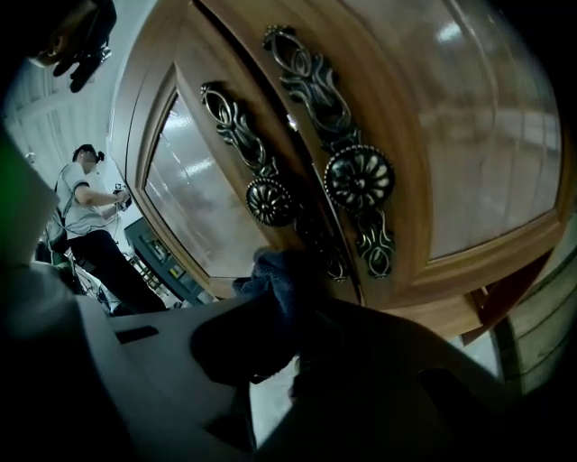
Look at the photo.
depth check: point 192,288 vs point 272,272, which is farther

Point 192,288

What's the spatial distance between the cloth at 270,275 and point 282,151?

Around 0.082 m

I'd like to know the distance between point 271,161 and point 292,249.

Around 0.062 m

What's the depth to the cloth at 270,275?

Around 0.095 m

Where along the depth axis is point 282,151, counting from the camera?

Around 0.071 m

